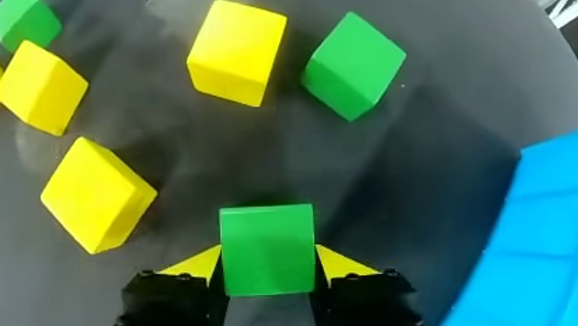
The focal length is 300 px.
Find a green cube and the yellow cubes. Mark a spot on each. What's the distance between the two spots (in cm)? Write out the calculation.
Green cube: at (267, 238), depth ≈ 8.7 cm
Yellow cubes: at (236, 51), depth ≈ 9.8 cm
Gap across the image ≈ 6.1 cm
Depth gap = 9.8 - 8.7 = 1.1 cm
Distance = √(gap across the image² + depth gap²) = √(6.1² + 1.1²) = 6.2 cm
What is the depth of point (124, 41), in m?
0.124
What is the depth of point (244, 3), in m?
0.134
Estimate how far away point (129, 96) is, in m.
0.120
